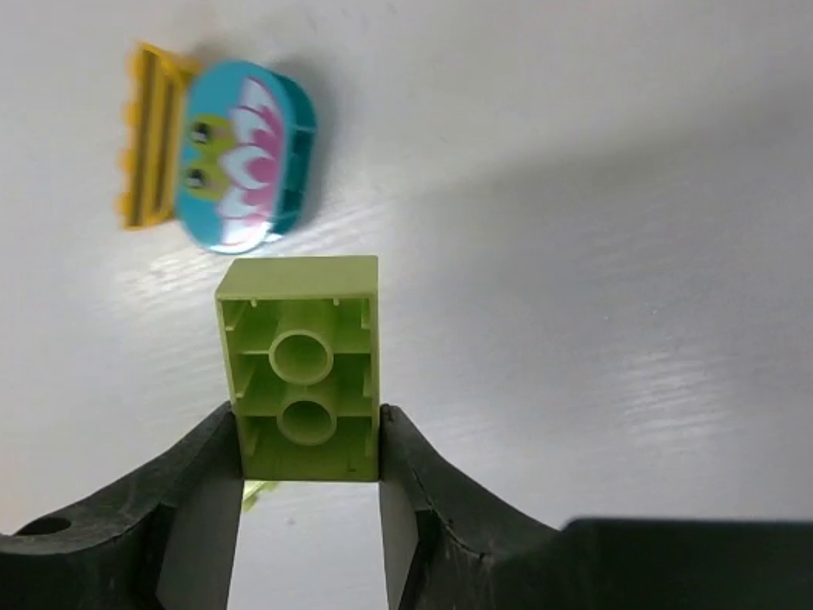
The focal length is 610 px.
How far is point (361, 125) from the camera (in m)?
0.219
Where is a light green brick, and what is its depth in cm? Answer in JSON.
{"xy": [298, 331], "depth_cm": 11.1}
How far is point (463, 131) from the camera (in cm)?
21.2
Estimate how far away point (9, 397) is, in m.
0.292
